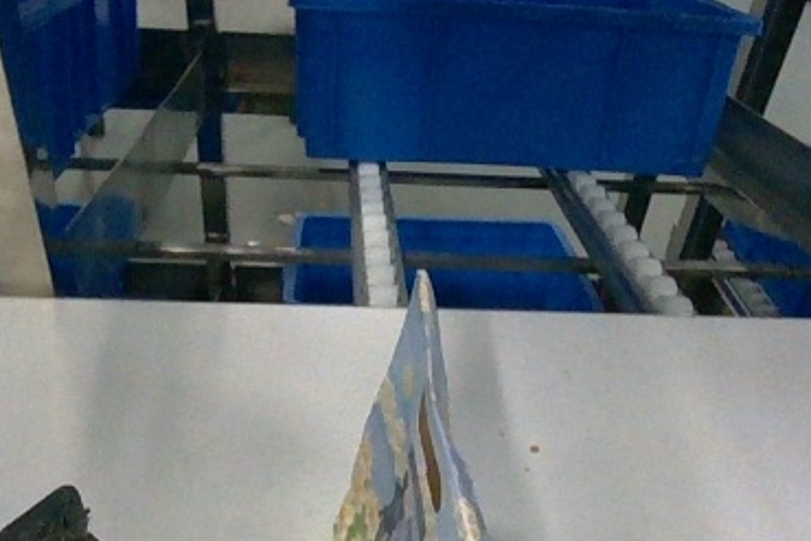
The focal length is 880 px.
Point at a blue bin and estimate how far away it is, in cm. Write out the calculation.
Position in the image: (608, 66)
Opposite edges: (296, 57), (727, 78)
Size in pixels = √((727 − 296)² + (78 − 57)²) = 432 px
True size ≈ 44.4 cm
Depth = focal length × true size / size in pixels = 880 × 44.4 / 432 = 90.4 cm
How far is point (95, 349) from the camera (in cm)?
49.4
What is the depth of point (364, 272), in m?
0.71
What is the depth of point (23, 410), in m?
0.46
